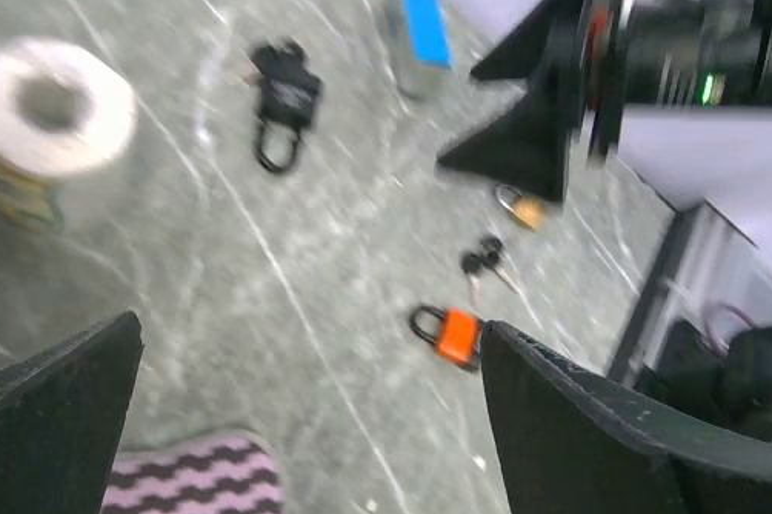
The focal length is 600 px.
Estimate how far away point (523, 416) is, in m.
0.11
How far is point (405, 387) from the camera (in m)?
0.50
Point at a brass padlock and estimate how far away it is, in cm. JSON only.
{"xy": [528, 217], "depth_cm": 61.7}
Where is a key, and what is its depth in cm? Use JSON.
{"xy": [474, 265], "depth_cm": 57.4}
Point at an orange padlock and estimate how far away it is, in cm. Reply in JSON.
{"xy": [455, 340], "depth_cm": 51.6}
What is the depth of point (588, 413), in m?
0.09
